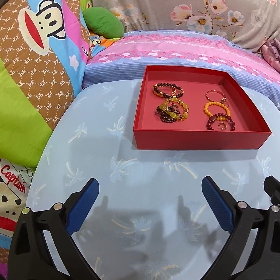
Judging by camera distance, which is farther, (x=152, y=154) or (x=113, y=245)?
(x=152, y=154)

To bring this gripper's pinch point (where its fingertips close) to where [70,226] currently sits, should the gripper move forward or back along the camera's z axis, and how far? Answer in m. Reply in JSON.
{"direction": "back", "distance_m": 0.076}

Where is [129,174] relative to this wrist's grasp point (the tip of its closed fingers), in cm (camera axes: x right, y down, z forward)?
(-2.4, 1.6, 6.2)

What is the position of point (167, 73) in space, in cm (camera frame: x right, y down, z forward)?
(7.4, -18.6, 33.0)

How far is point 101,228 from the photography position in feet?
0.47

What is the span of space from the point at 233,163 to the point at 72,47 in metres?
0.54

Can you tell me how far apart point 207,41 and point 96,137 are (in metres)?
0.97

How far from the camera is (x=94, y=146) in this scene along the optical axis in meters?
0.23

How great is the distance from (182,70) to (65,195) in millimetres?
393

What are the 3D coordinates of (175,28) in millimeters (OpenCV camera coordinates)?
(278, -937, 781)

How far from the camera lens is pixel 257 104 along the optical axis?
0.868ft

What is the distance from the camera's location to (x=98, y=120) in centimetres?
27.1

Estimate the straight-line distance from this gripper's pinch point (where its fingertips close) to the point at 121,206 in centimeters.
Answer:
7.3

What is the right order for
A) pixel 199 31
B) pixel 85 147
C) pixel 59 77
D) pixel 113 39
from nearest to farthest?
pixel 85 147 < pixel 59 77 < pixel 113 39 < pixel 199 31

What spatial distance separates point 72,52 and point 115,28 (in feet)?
1.77

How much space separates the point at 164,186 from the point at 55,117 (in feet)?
0.98

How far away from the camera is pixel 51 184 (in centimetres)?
18.8

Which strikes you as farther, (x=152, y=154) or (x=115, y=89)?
(x=115, y=89)

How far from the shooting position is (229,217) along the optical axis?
0.173 feet

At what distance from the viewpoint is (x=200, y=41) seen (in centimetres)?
64.0

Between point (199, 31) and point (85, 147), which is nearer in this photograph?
point (85, 147)

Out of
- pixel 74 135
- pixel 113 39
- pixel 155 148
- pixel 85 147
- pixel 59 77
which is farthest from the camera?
pixel 113 39

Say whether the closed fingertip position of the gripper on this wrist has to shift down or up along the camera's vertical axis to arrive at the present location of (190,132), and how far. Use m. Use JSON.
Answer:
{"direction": "up", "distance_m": 0.044}

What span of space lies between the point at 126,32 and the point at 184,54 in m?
0.75

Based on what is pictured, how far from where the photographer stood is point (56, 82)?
27.1cm

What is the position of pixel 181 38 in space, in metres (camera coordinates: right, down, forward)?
(0.259, -0.665, 0.650)

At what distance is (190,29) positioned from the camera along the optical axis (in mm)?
764
